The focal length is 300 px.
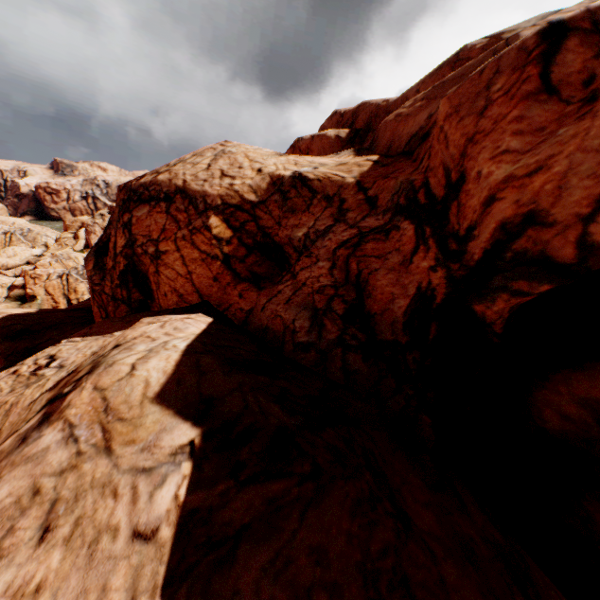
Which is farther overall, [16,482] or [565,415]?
[565,415]

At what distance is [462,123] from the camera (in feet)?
20.0

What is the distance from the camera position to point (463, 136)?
6045mm

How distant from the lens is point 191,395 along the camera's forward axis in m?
5.61

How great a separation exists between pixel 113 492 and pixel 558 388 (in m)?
8.28

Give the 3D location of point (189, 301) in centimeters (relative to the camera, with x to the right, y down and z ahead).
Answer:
(-396, 4, 1087)

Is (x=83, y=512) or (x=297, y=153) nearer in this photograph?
(x=83, y=512)

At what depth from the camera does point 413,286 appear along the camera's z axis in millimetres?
7296

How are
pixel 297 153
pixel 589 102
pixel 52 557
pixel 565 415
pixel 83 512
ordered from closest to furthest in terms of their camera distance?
pixel 52 557 → pixel 83 512 → pixel 589 102 → pixel 565 415 → pixel 297 153

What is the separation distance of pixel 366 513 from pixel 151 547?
2795 millimetres

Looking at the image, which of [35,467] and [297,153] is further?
[297,153]

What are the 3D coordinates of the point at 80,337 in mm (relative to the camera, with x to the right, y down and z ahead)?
(-7660, 1293, 10591)

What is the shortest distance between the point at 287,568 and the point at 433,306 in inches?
215

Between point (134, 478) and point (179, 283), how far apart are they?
24.1 feet

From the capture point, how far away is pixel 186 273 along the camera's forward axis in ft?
35.0

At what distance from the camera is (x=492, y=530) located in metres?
4.35

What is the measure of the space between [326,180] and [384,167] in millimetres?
1904

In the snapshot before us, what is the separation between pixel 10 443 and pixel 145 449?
2.98 m

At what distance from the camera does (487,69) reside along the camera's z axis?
587 cm

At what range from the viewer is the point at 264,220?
1035cm

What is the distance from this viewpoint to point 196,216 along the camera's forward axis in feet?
34.4

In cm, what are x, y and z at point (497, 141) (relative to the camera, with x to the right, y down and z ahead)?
(357, -287, 546)

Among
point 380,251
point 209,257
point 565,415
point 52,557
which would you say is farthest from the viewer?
point 209,257
